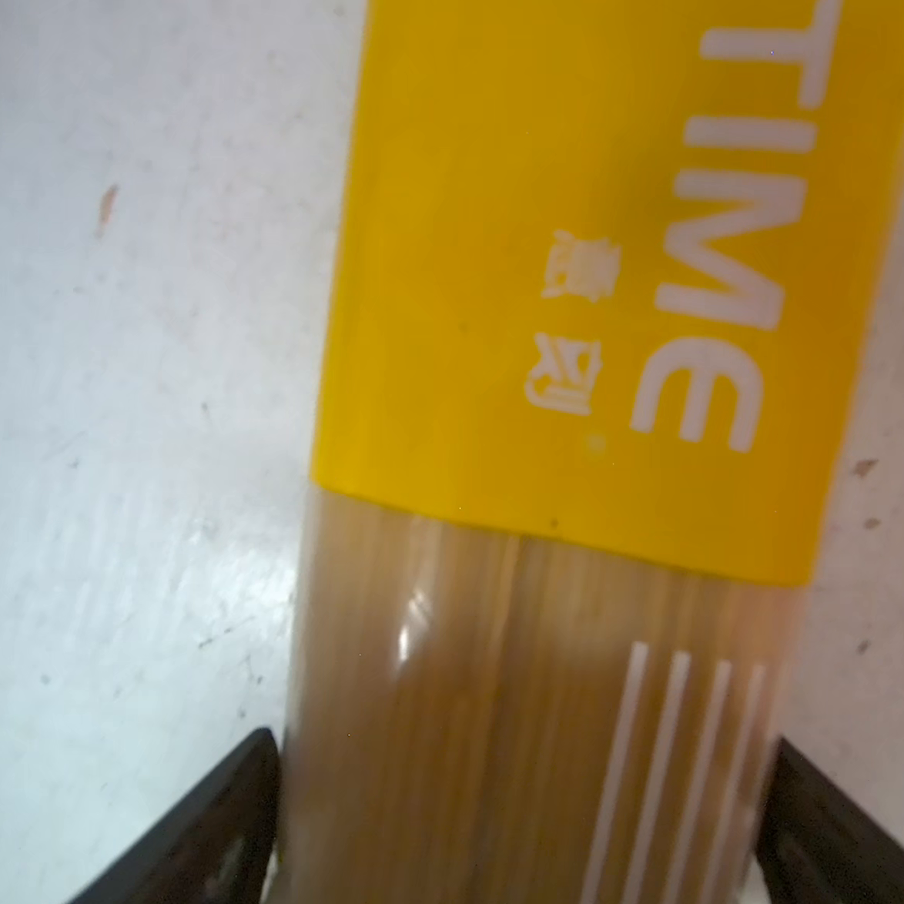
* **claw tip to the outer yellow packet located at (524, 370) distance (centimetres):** 6.7
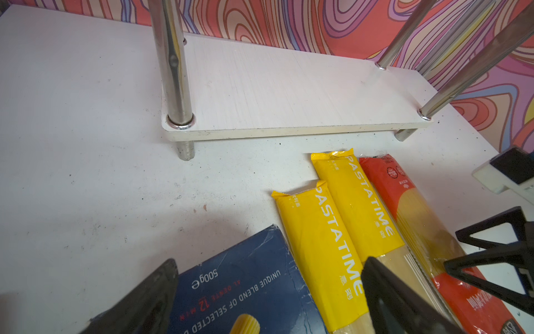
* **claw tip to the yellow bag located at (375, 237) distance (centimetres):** 21.6
